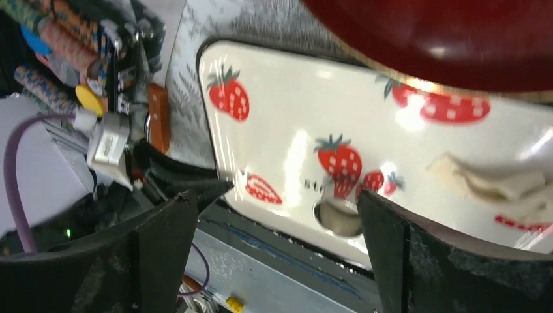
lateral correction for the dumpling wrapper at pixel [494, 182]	right
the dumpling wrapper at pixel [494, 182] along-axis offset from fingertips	4.3 cm
